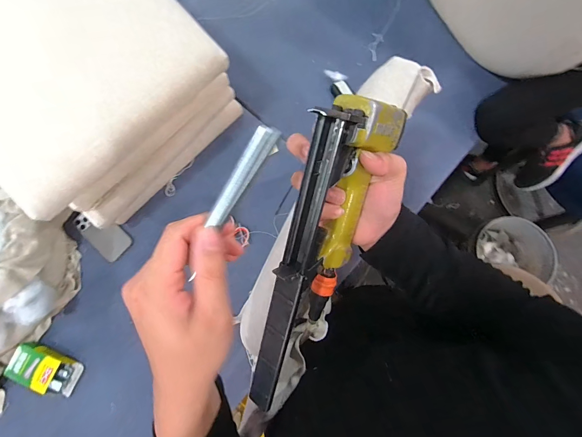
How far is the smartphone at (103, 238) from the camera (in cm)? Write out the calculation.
Edges: (78, 214), (120, 257)
Actual size across the line of sight ≈ 15.7 cm
Size in the image = √((120 - 78)² + (257 - 214)²) = 60 px
Focal length ≈ 320 px
Depth = focal length × actual size / size in the image = 320 × 15.7 / 60 = 83.7 cm
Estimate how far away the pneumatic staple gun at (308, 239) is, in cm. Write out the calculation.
Edges: (383, 102), (252, 400)
Actual size across the line of sight ≈ 31.3 cm
Size in the image = √((383 - 252)² + (400 - 102)²) = 326 px
Depth = focal length × actual size / size in the image = 320 × 31.3 / 326 = 30.7 cm
